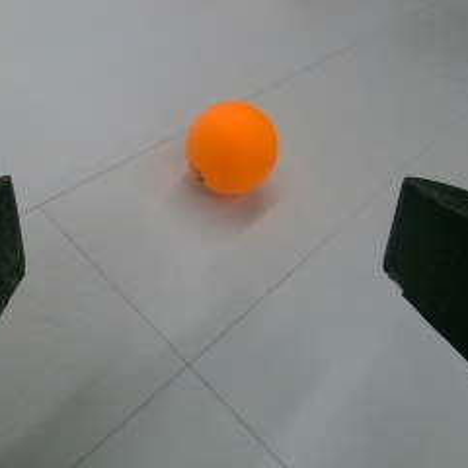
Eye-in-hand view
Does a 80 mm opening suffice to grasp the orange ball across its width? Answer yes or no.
yes
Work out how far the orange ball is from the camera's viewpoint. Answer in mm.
169 mm
